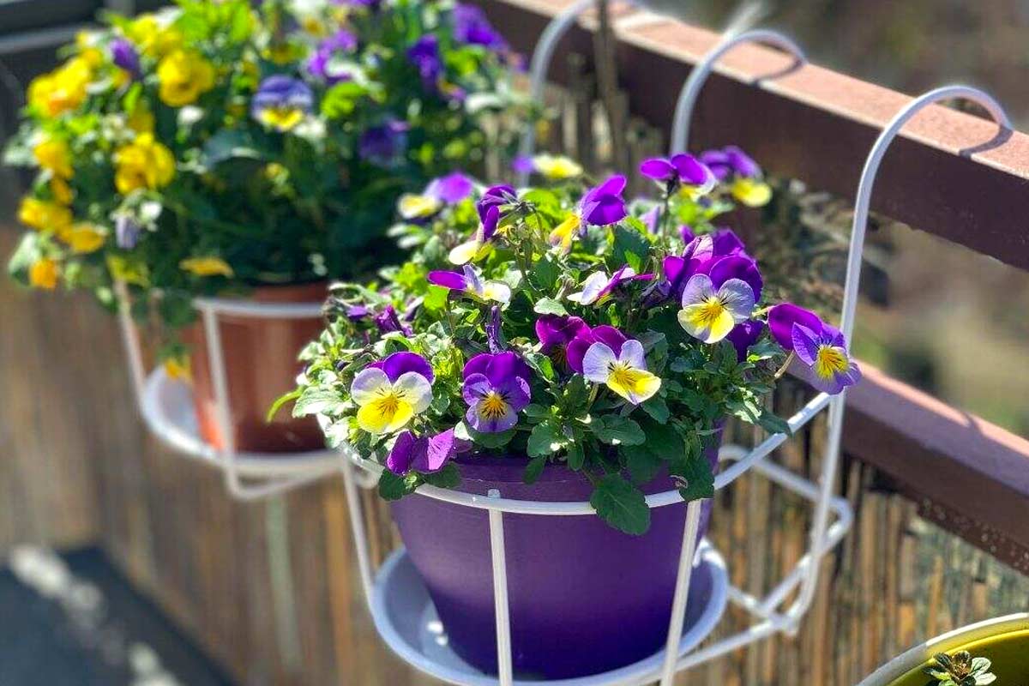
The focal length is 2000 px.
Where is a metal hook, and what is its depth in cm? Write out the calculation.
Position in the image: (854, 291)
Edges: (788, 612), (924, 93)
Size in the image = √((924 - 788)² + (612 - 93)²) = 537 px
Real size ≈ 28.4 cm
Distance from the camera = focal length × real size / size in the image = 2000 × 28.4 / 537 = 105.8 cm
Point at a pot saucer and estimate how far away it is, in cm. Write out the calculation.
Position in the image: (189, 442)
Edges: (142, 403), (333, 469)
Size in the image = √((333 - 142)² + (469 - 403)²) = 202 px
Real size ≈ 13.6 cm
Distance from the camera = focal length × real size / size in the image = 2000 × 13.6 / 202 = 134.7 cm
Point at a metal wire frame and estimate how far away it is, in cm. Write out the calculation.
Position in the image: (225, 458)
Edges: (123, 283), (285, 490)
Size in the image = √((285 - 123)² + (490 - 283)²) = 263 px
Real size ≈ 17.3 cm
Distance from the camera = focal length × real size / size in the image = 2000 × 17.3 / 263 = 131.6 cm
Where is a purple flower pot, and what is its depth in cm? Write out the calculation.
Position in the image: (550, 572)
Edges: (405, 544), (701, 603)
Size in the image = √((701 - 405)² + (603 - 544)²) = 302 px
Real size ≈ 15.6 cm
Distance from the camera = focal length × real size / size in the image = 2000 × 15.6 / 302 = 103.3 cm
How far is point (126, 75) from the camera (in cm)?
127.6
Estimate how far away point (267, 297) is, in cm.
127.9
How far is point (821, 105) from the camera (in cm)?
119.0
